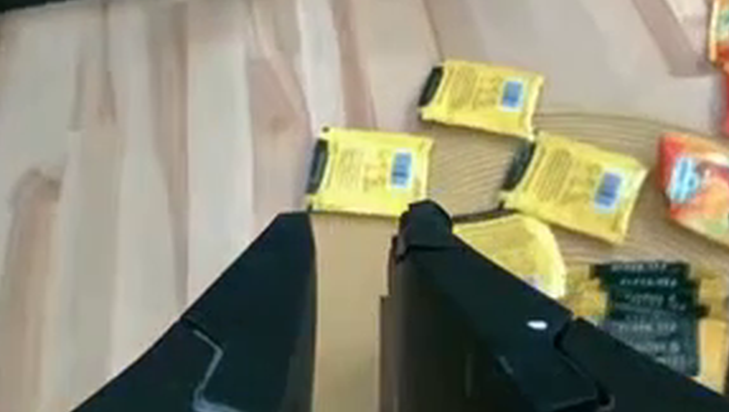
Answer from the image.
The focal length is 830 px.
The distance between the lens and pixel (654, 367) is 7 centimeters.
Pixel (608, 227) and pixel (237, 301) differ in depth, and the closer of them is pixel (237, 301).
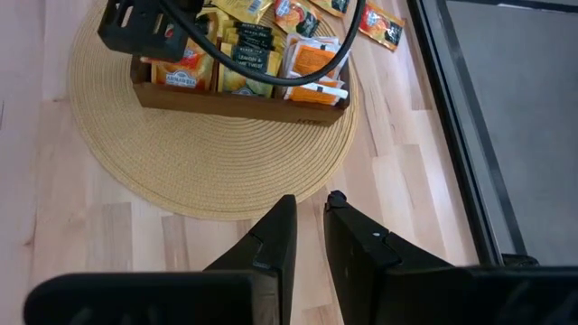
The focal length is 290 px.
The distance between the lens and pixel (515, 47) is 194 centimeters.
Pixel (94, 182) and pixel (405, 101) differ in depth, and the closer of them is pixel (94, 182).
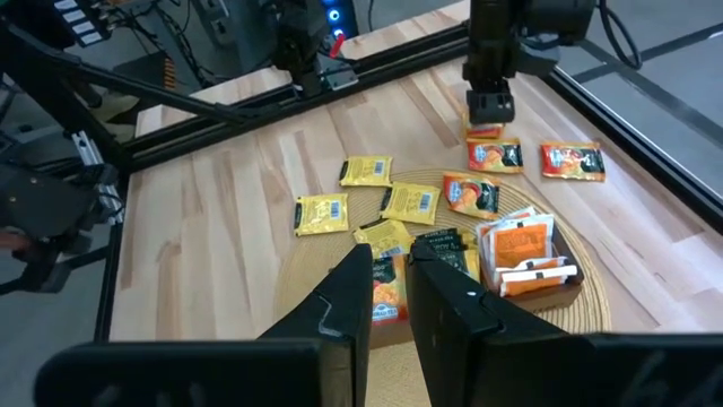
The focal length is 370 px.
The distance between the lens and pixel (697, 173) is 140 centimeters.
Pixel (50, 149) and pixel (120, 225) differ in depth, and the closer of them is pixel (120, 225).
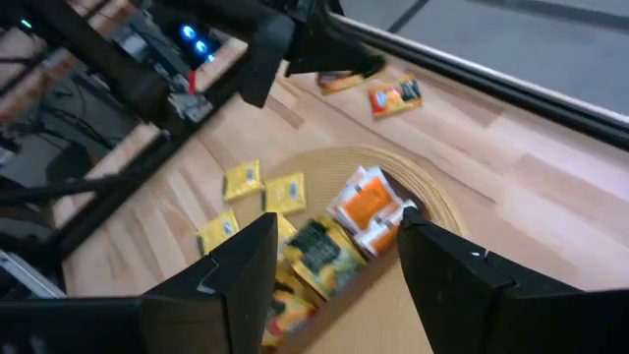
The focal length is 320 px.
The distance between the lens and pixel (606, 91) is 122 centimeters.
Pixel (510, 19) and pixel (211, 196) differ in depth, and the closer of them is pixel (211, 196).
